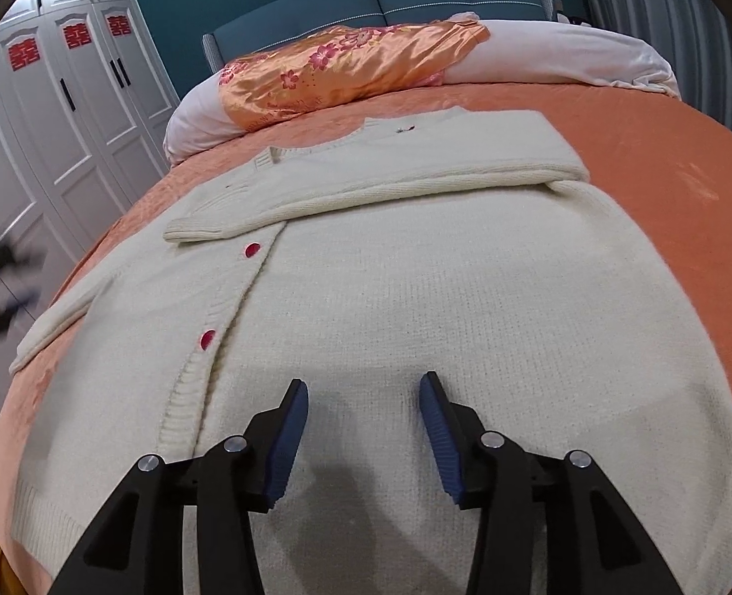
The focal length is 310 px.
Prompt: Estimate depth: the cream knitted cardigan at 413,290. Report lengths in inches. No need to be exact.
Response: About 6 in.

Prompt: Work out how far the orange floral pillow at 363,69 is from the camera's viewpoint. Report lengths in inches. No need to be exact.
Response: The camera is 24 in from the orange floral pillow at 363,69.

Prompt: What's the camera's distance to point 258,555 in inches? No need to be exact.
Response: Roughly 3 in from the viewpoint.

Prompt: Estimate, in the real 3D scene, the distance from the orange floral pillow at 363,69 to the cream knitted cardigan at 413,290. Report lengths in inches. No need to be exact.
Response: They're about 29 in apart.

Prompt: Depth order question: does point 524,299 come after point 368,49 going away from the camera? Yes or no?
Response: No

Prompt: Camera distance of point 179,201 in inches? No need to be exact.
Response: Its depth is about 16 in.

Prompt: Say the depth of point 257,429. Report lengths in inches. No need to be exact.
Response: Roughly 3 in.

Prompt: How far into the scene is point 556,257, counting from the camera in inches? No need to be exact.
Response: Looks like 5 in.

